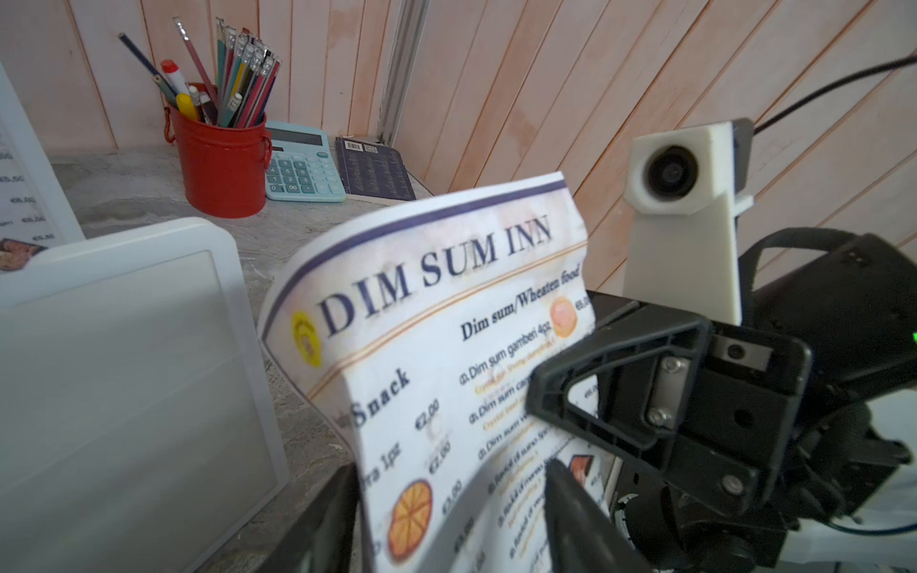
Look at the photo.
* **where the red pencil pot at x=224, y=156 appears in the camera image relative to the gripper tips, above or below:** Above.
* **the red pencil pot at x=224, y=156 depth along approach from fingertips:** 0.330 meters.
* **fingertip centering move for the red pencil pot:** Left: 0.257 meters / up: 0.054 meters.
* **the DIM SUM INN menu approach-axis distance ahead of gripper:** 0.008 meters.
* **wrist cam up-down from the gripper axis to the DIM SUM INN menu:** Up: 0.047 meters.
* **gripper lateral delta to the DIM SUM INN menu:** Left: 0.009 meters.
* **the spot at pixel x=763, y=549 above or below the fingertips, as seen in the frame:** Below.
